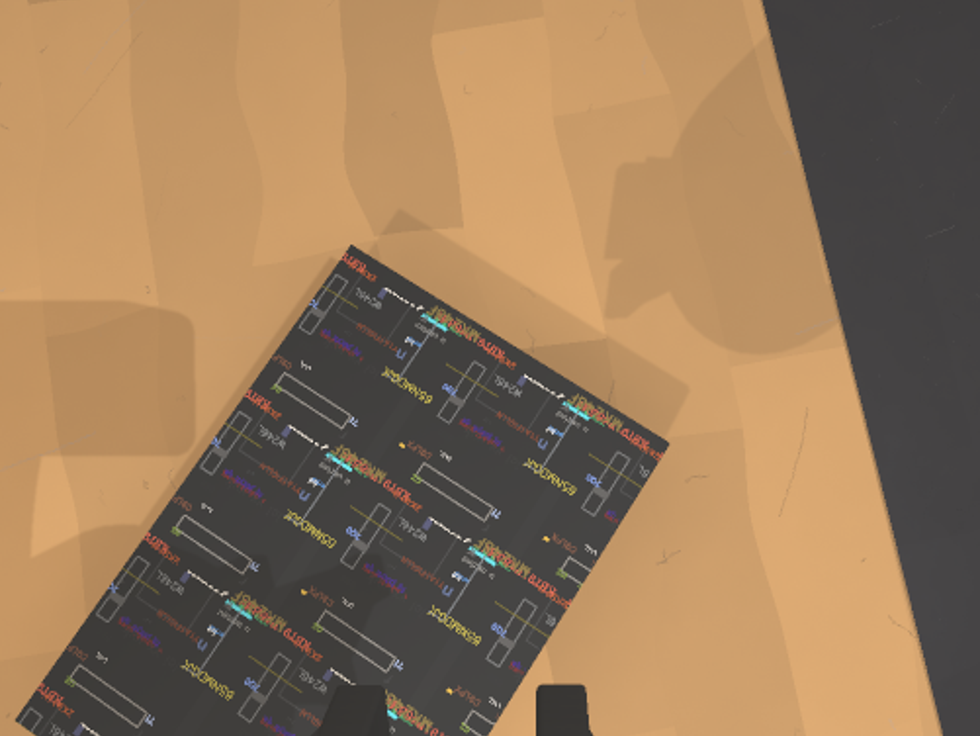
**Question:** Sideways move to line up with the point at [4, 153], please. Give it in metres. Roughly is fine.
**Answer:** Left by 0.19 m.

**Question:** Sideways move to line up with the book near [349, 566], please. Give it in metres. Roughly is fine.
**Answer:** Left by 0.05 m.

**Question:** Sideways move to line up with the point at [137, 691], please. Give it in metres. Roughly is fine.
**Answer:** Left by 0.11 m.

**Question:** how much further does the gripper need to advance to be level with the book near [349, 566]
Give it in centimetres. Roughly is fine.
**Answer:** Around 9 cm.

